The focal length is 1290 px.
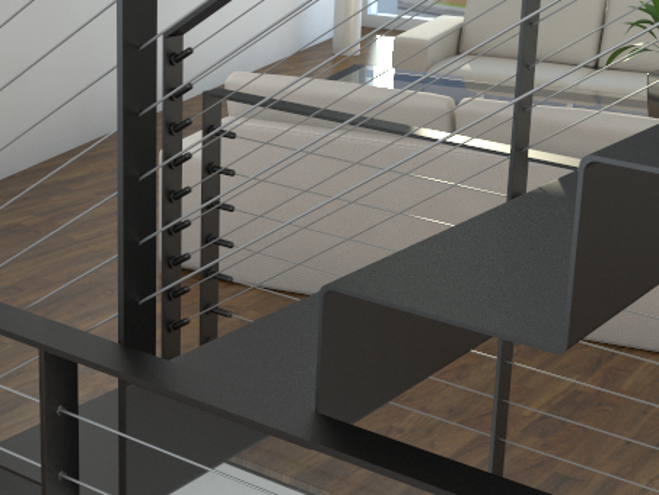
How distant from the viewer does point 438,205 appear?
10.7 feet

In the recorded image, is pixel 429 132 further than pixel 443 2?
No

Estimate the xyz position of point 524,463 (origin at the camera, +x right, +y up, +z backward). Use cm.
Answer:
(39, -43, -263)

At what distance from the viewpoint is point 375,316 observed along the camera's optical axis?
4.18ft

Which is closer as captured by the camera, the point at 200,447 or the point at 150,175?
the point at 150,175

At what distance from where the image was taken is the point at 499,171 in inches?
125

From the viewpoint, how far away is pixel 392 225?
10.9 ft

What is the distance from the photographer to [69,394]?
4.56ft

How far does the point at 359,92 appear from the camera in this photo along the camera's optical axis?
131 inches

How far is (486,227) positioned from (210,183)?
4.27 feet

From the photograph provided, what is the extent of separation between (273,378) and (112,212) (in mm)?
2807

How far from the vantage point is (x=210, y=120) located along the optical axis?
101 inches

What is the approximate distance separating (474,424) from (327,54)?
14.2 feet

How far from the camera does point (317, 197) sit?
3.38 metres

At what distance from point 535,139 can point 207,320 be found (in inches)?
40.0

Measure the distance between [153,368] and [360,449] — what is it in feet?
0.83

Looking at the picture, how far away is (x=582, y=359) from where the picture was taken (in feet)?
10.3

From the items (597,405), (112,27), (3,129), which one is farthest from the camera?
(112,27)

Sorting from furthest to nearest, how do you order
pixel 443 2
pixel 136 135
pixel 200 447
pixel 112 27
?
pixel 443 2
pixel 112 27
pixel 200 447
pixel 136 135

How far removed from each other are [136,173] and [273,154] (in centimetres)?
207

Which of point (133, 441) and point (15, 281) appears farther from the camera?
point (15, 281)

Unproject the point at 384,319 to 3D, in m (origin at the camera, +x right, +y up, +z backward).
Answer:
(0.05, -0.07, -1.29)

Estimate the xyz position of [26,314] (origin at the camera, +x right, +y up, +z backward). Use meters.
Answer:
(-0.32, -0.07, -1.41)
